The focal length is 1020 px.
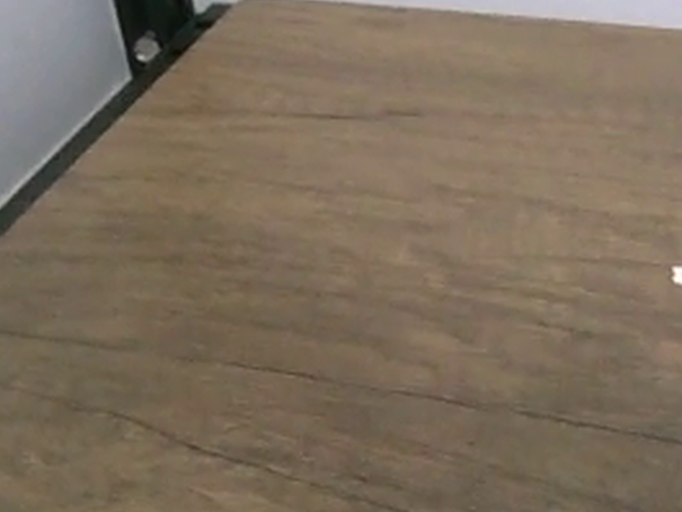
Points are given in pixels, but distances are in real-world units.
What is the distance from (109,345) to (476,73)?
193 mm

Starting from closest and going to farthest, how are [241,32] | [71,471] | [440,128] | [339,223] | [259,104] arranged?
1. [71,471]
2. [339,223]
3. [440,128]
4. [259,104]
5. [241,32]

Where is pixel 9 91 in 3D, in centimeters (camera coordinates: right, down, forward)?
(-14.1, -6.9, 43.9)

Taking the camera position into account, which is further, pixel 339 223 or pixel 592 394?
pixel 339 223

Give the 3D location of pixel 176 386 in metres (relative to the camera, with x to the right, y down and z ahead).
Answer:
(-0.045, 0.036, 0.275)

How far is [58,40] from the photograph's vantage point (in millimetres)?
467

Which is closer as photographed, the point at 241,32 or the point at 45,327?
the point at 45,327

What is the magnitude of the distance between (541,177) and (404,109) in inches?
2.70

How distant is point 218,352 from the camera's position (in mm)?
285

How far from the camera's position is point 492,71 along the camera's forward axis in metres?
0.409

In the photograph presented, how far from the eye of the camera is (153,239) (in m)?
0.333

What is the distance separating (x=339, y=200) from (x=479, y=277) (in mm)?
63

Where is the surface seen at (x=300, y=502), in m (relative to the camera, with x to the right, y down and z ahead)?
(-0.010, 0.059, 0.238)

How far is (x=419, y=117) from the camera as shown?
0.383m

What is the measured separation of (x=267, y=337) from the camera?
11.36 inches

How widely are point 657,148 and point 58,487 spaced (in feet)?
0.747

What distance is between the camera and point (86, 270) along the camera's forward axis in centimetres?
32.3

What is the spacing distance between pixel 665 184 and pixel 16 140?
0.889ft

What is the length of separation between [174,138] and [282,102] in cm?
4.5

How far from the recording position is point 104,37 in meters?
0.500

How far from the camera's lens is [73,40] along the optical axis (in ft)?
1.564

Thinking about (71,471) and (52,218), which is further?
(52,218)

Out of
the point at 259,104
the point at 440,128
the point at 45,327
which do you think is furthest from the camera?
the point at 259,104
